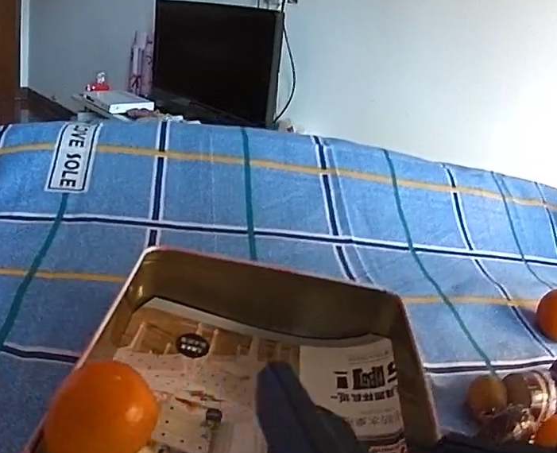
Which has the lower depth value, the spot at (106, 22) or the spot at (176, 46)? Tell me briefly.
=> The spot at (176, 46).
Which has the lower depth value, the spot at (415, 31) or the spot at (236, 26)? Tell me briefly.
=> The spot at (415, 31).
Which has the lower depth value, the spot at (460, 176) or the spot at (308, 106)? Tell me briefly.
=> The spot at (460, 176).
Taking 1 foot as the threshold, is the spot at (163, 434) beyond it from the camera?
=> no
